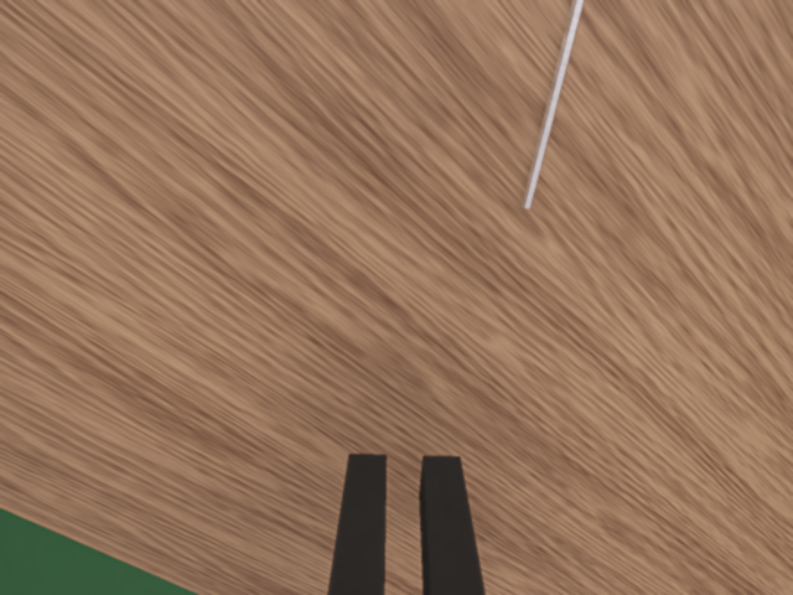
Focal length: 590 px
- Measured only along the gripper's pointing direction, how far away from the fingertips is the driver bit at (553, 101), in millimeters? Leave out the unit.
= 94
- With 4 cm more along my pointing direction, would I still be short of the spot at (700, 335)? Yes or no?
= yes
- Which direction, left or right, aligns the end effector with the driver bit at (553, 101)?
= right
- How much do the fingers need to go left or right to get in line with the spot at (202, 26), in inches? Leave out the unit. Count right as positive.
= -2.1
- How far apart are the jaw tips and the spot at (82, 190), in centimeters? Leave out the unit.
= 14.3
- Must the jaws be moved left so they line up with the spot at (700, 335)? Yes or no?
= no
